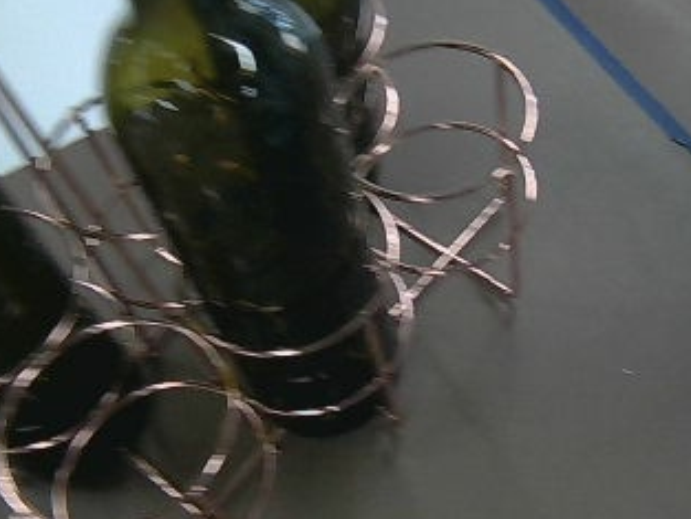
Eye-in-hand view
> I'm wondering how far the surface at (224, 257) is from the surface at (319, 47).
7.6 cm
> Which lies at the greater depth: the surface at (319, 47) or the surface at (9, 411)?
the surface at (9, 411)
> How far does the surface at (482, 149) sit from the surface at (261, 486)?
19.2 cm
